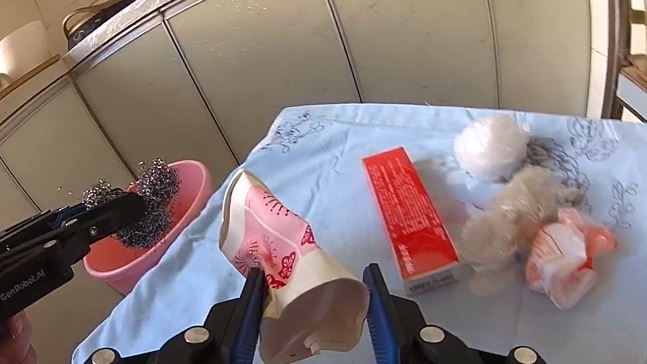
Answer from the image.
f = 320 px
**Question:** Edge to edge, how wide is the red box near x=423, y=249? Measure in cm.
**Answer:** I'd say 4.0 centimeters.

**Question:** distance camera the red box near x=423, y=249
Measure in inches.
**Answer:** About 8.2 inches.

